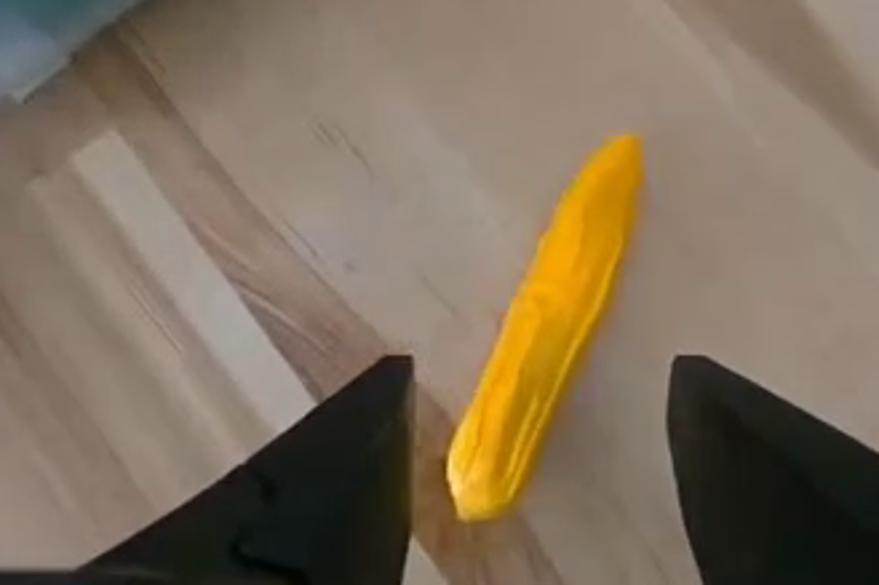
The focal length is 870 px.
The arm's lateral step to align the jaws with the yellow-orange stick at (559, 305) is 2 mm right.
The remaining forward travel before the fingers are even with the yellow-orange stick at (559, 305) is 27 mm.
